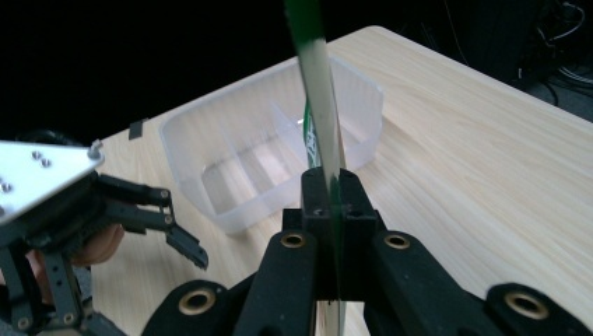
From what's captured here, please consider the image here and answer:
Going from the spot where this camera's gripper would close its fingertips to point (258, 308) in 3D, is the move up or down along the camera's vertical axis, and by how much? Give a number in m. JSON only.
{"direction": "down", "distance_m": 0.017}

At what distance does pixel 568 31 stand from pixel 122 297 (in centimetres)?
169.6

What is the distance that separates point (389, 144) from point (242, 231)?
0.218 metres

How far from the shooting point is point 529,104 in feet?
1.347

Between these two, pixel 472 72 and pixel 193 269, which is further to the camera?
pixel 472 72

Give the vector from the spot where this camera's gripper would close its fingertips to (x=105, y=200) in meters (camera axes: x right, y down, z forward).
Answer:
(-0.151, 0.018, 0.114)

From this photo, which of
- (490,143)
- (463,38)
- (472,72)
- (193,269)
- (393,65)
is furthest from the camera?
(463,38)

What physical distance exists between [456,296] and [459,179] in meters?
0.334

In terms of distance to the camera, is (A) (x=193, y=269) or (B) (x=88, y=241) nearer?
(B) (x=88, y=241)

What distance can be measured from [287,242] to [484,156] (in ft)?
1.222

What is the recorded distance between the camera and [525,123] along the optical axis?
1.270 ft

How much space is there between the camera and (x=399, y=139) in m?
0.405

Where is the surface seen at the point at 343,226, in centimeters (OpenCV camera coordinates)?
(1.2, 1.4, 7.5)

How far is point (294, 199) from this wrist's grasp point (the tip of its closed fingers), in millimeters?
246

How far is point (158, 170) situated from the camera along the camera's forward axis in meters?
0.439

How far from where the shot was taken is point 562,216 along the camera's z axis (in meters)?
0.298

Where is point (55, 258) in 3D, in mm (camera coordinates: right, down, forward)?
(-159, 60, 199)

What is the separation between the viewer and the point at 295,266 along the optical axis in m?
0.062

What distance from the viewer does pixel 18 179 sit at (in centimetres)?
17.2

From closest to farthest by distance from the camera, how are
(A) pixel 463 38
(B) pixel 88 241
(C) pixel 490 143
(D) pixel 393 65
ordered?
(B) pixel 88 241
(C) pixel 490 143
(D) pixel 393 65
(A) pixel 463 38

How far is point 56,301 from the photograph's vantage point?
190 mm

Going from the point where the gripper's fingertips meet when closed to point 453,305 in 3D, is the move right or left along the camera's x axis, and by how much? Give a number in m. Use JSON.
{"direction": "right", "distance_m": 0.018}

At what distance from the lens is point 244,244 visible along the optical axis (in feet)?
1.105

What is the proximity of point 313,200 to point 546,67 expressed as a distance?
5.648 feet

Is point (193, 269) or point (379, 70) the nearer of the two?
point (193, 269)

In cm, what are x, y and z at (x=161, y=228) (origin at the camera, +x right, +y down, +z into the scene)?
(-10.4, 4.7, 23.5)
